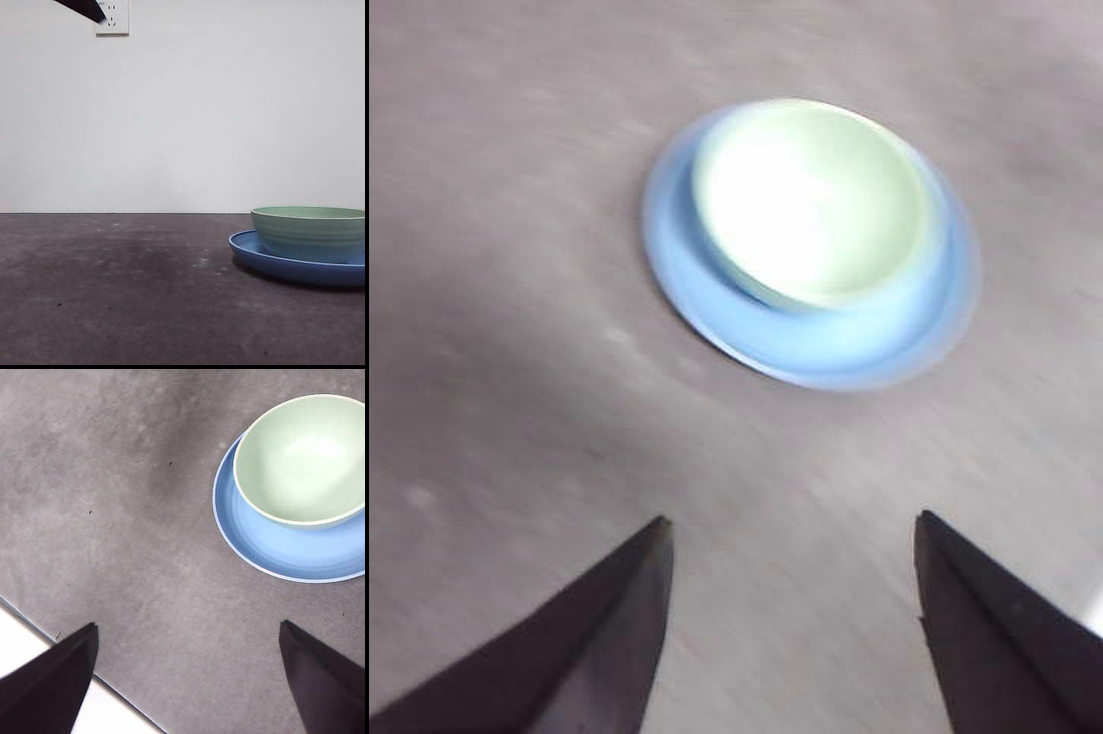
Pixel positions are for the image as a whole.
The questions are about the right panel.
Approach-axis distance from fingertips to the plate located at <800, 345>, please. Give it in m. 0.290 metres.
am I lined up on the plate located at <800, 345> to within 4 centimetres No.
